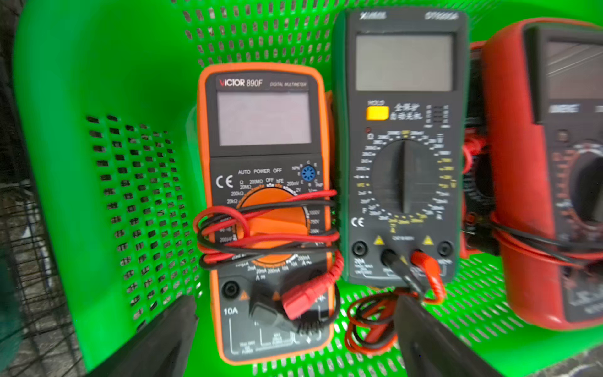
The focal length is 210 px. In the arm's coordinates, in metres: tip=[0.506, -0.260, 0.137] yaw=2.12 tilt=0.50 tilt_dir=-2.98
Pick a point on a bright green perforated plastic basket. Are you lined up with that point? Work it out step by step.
Bright green perforated plastic basket: at (111, 60)
Going straight down, the gripper lands at: (285, 279)
Gap right in the picture ≈ -0.091 m
Gap up in the picture ≈ 0.114 m
Picture right, in the arm's axes = (cos(yaw), sin(yaw)) = (cos(2.12), sin(2.12)) = (-0.522, 0.853)
Picture up, in the arm's axes = (-sin(yaw), cos(yaw)) = (-0.853, -0.522)
Move = gap right * picture right + gap up * picture up = -0.091 * (-0.522, 0.853) + 0.114 * (-0.853, -0.522) = (-0.050, -0.137) m
Goal = tip + move = (0.506, -0.260) + (-0.050, -0.137) = (0.456, -0.397) m
Length of the move = sqrt((-0.050)^2 + (-0.137)^2) = 0.146 m
Lined up (within 0.02 m)? 0.146 >= 0.02, so no
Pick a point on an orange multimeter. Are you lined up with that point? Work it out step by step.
Orange multimeter: at (262, 123)
Going straight down, the gripper lands at: (285, 279)
Gap right in the picture ≈ -0.013 m
Gap up in the picture ≈ 0.086 m
Picture right, in the arm's axes = (cos(yaw), sin(yaw)) = (cos(2.12), sin(2.12)) = (-0.522, 0.853)
Picture up, in the arm's axes = (-sin(yaw), cos(yaw)) = (-0.853, -0.522)
Move = gap right * picture right + gap up * picture up = -0.013 * (-0.522, 0.853) + 0.086 * (-0.853, -0.522) = (-0.067, -0.056) m
Goal = tip + move = (0.506, -0.260) + (-0.067, -0.056) = (0.439, -0.316) m
Length of the move = sqrt((-0.067)^2 + (-0.056)^2) = 0.087 m
Lined up (within 0.02 m)? 0.087 >= 0.02, so no
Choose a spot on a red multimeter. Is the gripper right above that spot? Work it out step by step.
Red multimeter: at (543, 57)
Going straight down, the gripper lands at: (285, 279)
Gap right in the picture ≈ 0.154 m
Gap up in the picture ≈ 0.124 m
Picture right, in the arm's axes = (cos(yaw), sin(yaw)) = (cos(2.12), sin(2.12)) = (-0.522, 0.853)
Picture up, in the arm's axes = (-sin(yaw), cos(yaw)) = (-0.853, -0.522)
Move = gap right * picture right + gap up * picture up = 0.154 * (-0.522, 0.853) + 0.124 * (-0.853, -0.522) = (-0.186, 0.067) m
Goal = tip + move = (0.506, -0.260) + (-0.186, 0.067) = (0.320, -0.193) m
Length of the move = sqrt((-0.186)^2 + 0.067^2) = 0.198 m
Lined up (within 0.02 m)? 0.198 >= 0.02, so no
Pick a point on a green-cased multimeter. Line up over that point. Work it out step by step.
Green-cased multimeter: at (400, 50)
Going straight down, the gripper lands at: (285, 279)
Gap right in the picture ≈ 0.072 m
Gap up in the picture ≈ 0.129 m
Picture right, in the arm's axes = (cos(yaw), sin(yaw)) = (cos(2.12), sin(2.12)) = (-0.522, 0.853)
Picture up, in the arm's axes = (-sin(yaw), cos(yaw)) = (-0.853, -0.522)
Move = gap right * picture right + gap up * picture up = 0.072 * (-0.522, 0.853) + 0.129 * (-0.853, -0.522) = (-0.148, -0.006) m
Goal = tip + move = (0.506, -0.260) + (-0.148, -0.006) = (0.358, -0.266) m
Length of the move = sqrt((-0.148)^2 + (-0.006)^2) = 0.148 m
Lined up already (within 0.02 m)? 0.148 >= 0.02, so no
